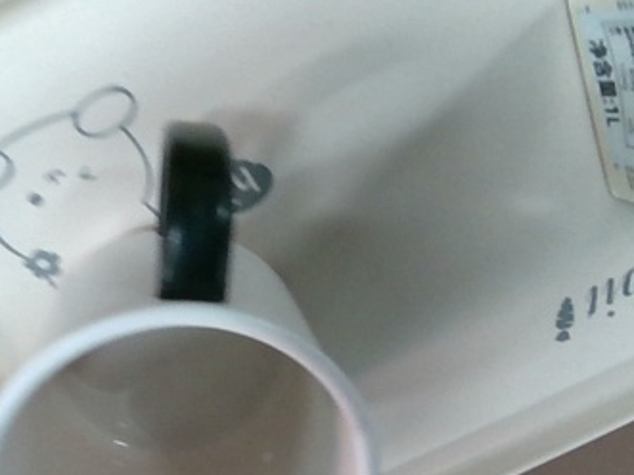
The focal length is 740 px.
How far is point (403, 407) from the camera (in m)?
0.273
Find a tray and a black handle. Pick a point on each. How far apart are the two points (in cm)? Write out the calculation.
Tray: pixel (355, 10), depth ~ 22.0 cm
Black handle: pixel (198, 186), depth ~ 16.3 cm
Offset in the image plane ~ 7.5 cm
Depth offset = 22.0 - 16.3 = 5.7 cm
Straight-line distance = sqrt(offset in the image plane**2 + depth offset**2) = sqrt(7.5**2 + 5.7**2) = 9.4 cm
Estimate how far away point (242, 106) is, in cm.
22.5
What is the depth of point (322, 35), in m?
0.221
